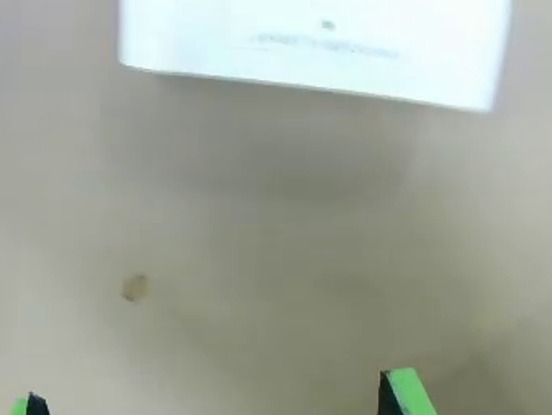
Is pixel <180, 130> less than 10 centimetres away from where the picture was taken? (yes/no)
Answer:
no
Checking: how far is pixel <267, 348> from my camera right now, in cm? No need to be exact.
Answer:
about 30 centimetres
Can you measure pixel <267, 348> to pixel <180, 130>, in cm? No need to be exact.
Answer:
about 12 centimetres
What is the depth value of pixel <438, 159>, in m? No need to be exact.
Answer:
about 0.28 metres
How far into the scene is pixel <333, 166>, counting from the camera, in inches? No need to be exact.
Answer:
about 11 inches
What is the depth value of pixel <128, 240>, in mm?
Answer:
about 274 millimetres
